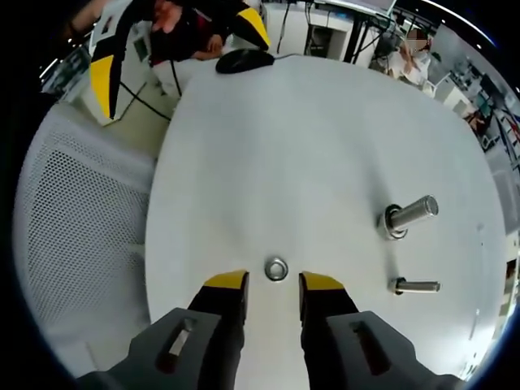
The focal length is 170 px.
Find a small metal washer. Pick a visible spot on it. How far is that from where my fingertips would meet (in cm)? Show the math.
Where the fingertips would meet: at (271, 277), depth ≈ 12.5 cm
Small metal washer: at (277, 268), depth ≈ 13.6 cm
Ahead = object depth - fingertip depth = 13.6 - 12.5 = 1.1 cm
Right of the fingertips ≈ 0.5 cm
Down from the fingertips ≈ -0.4 cm
Total distance = √(ahead² + right² + down²) = √(1.1² + 0.5² + (-0.4)²) = 1.3 cm
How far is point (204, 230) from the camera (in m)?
0.148
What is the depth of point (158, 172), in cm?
17.1
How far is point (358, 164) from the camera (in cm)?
17.5
